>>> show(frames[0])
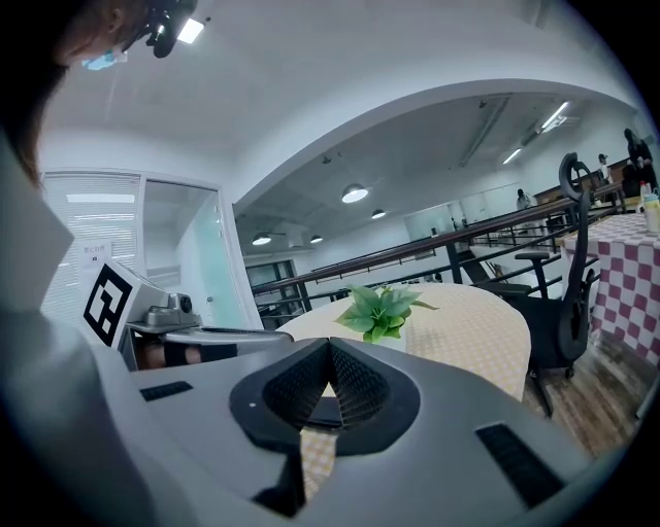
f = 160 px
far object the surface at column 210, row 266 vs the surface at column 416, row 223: The surface at column 416, row 223
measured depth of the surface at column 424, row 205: 17 feet
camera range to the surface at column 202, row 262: 5 feet
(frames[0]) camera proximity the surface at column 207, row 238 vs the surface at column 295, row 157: The surface at column 295, row 157
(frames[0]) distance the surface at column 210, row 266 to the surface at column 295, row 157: 5 feet
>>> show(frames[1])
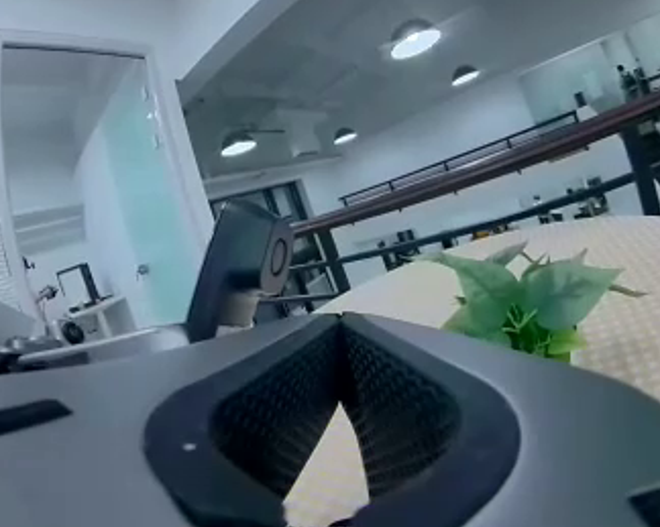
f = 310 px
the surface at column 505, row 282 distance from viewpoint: 1 foot
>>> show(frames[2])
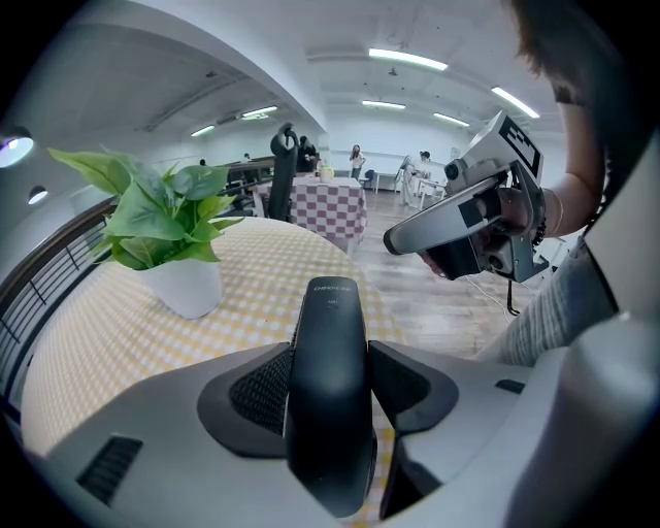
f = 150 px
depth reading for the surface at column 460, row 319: 3 feet
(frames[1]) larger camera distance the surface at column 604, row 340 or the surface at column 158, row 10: The surface at column 158, row 10
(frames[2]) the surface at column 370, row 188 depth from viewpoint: 18 feet
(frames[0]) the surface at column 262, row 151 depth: 5 feet
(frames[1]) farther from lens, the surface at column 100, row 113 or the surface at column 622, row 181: The surface at column 100, row 113
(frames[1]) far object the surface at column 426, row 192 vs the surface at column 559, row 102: The surface at column 559, row 102
